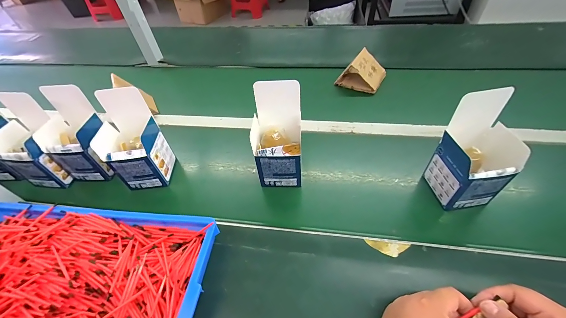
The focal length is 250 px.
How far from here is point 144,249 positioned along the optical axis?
1.324 feet

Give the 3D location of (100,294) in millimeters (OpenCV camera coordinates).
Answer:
(-261, 193, 359)

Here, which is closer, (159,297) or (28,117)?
(159,297)

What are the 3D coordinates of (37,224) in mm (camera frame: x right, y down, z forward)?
(-422, 113, 432)

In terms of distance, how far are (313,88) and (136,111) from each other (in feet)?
2.438

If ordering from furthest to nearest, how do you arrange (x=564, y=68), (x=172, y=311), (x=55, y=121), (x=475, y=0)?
(x=475, y=0)
(x=564, y=68)
(x=55, y=121)
(x=172, y=311)

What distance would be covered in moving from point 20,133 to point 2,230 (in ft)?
0.743

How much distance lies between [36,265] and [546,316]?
0.642 meters

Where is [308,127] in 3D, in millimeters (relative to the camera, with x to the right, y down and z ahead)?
(61, -74, 600)

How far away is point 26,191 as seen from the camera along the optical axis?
57.4 centimetres

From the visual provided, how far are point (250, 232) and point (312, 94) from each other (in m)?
0.797

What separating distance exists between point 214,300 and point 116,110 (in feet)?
1.265

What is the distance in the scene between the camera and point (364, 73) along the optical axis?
659 millimetres

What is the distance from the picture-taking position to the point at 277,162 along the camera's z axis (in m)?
0.446

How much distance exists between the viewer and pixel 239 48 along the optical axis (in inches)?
35.03

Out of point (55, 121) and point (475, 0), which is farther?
point (475, 0)

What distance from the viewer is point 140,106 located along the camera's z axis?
0.473 m

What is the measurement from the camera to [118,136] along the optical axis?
19.81 inches

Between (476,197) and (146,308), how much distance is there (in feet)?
1.730

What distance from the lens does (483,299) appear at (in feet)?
0.977

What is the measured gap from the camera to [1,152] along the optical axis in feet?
1.618

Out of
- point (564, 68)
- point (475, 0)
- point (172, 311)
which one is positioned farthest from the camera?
point (475, 0)
